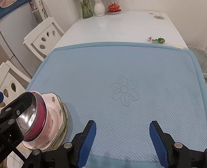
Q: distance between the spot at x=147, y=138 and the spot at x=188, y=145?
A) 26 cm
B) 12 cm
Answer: B
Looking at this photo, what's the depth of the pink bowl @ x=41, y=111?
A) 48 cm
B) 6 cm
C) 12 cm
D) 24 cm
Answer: D
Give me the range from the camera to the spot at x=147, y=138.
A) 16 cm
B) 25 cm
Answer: B
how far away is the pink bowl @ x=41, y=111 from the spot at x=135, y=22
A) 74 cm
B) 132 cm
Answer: A
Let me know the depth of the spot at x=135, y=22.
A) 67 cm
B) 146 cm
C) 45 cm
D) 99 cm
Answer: A
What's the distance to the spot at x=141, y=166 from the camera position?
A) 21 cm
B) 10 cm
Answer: A
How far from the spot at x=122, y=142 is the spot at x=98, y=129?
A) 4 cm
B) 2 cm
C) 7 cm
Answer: C
